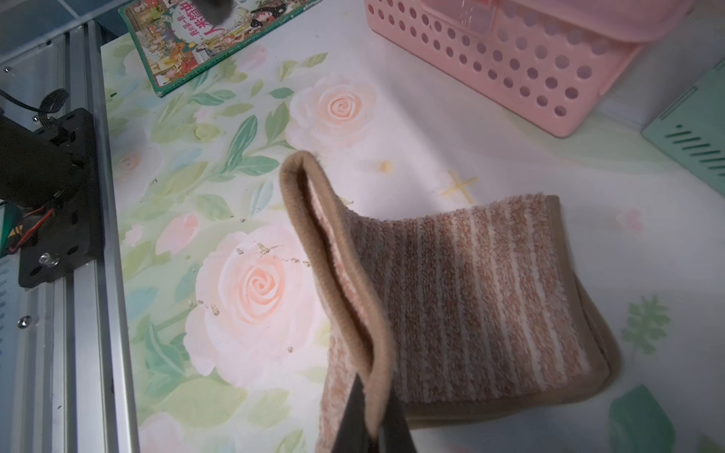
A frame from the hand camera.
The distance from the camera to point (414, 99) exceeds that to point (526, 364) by 4 inches.
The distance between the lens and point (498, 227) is 7 inches.
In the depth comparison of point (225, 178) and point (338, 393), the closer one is point (338, 393).
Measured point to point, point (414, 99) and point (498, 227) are 5 inches apart.
